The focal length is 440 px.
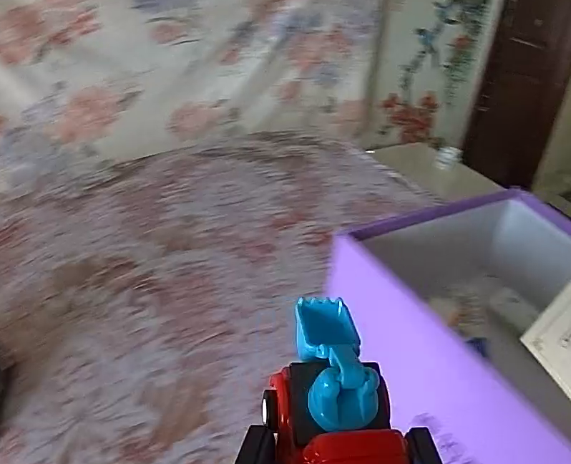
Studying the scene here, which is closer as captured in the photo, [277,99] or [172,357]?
[172,357]

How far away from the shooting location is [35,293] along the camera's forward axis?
401mm

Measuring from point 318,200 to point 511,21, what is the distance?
5.314 ft

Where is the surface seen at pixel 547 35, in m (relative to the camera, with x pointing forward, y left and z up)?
(1.811, -1.256, 1.082)

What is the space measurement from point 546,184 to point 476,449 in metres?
2.798

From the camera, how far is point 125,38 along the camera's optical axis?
72.2cm

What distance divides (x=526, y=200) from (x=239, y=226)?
315 millimetres

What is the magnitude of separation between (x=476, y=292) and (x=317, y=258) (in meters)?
0.168

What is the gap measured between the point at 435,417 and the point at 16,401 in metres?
0.321

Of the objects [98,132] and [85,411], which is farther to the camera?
[98,132]

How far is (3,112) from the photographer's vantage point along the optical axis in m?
0.646

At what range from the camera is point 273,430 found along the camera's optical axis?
0.380ft

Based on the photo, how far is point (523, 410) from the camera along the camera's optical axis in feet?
0.605

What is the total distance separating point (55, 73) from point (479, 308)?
0.752m

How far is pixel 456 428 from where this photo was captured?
0.752ft

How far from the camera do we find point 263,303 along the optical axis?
0.405m

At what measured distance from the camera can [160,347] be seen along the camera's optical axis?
0.352 metres

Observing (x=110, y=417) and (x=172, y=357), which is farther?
(x=172, y=357)

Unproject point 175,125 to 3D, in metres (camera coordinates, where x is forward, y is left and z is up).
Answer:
(0.886, 0.228, 0.226)

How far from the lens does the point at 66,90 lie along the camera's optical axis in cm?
70.5

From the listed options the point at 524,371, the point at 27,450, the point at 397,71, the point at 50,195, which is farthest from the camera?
the point at 397,71

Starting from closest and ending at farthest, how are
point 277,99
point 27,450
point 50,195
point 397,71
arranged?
1. point 27,450
2. point 50,195
3. point 277,99
4. point 397,71

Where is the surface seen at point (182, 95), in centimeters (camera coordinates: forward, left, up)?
(85.8, 21.2, 28.3)
